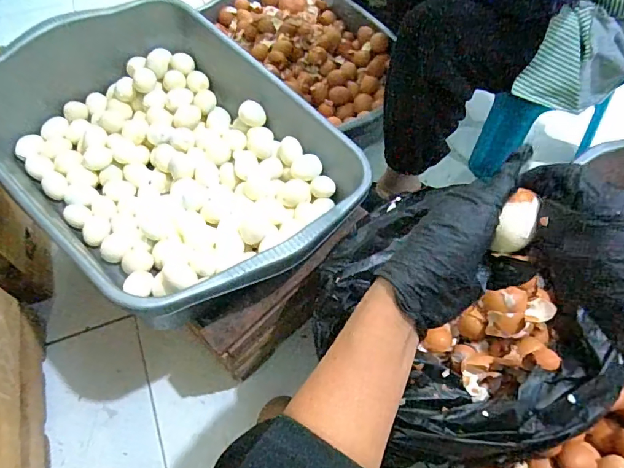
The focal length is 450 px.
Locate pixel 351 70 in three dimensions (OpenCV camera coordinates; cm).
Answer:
(9.2, -38.8, 109.8)

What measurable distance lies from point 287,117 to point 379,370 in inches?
23.24

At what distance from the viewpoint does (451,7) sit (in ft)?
2.181

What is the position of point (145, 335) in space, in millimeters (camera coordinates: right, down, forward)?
(-307, 187, 816)

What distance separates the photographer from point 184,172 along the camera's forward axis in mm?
764

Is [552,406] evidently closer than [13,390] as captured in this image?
Yes

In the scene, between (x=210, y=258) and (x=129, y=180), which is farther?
(x=129, y=180)

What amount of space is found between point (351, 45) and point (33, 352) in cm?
95.0

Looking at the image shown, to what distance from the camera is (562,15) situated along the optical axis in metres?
0.660

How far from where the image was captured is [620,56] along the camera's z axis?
2.317 ft

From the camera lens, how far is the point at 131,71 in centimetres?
83.7

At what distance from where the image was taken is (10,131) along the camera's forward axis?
0.752 metres

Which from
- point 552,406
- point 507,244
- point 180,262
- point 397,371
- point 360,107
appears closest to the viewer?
point 397,371

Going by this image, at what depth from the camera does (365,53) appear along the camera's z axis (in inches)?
43.91

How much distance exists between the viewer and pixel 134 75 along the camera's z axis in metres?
0.834

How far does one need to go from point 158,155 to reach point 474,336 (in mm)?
581

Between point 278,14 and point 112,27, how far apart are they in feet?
1.499

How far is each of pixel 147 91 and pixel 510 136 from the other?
2.378ft

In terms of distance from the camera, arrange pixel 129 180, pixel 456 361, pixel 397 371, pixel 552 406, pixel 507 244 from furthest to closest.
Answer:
pixel 129 180
pixel 456 361
pixel 552 406
pixel 507 244
pixel 397 371

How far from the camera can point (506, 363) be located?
525 millimetres

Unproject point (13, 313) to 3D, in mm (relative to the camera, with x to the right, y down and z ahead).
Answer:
(-507, 135, 746)

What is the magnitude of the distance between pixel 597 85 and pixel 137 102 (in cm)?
77.2
